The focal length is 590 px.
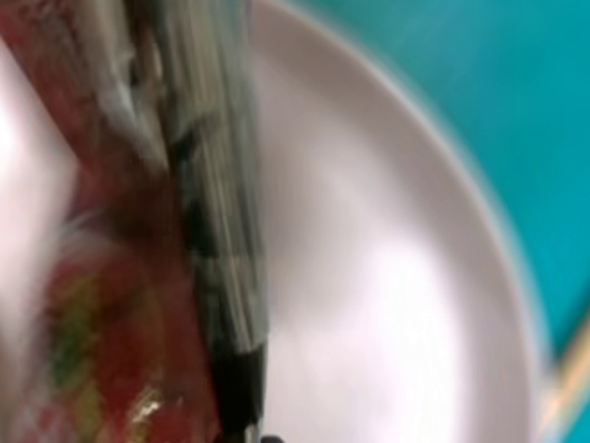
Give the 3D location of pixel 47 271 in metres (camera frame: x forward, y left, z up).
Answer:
(0.115, 0.050, -0.010)

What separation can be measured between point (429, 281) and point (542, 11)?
0.189 ft

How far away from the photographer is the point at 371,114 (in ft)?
0.382

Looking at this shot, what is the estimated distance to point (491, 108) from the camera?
0.404 feet

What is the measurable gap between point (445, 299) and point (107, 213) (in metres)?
0.068

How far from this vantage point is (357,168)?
0.116 meters

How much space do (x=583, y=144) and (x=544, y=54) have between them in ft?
0.066

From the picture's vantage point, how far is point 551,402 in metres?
0.131

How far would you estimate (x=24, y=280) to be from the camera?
0.378 feet

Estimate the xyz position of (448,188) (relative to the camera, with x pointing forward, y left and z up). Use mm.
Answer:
(118, -30, 6)

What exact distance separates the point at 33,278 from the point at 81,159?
2.7 cm

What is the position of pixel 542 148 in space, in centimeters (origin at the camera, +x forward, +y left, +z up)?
(12.5, -5.0, 1.5)

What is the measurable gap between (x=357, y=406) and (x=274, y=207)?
46mm

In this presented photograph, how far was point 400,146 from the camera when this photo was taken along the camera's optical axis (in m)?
0.116

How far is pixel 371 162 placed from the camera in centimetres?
11.6

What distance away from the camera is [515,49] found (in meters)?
0.122

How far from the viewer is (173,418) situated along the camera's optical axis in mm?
115

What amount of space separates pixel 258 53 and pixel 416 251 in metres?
0.049
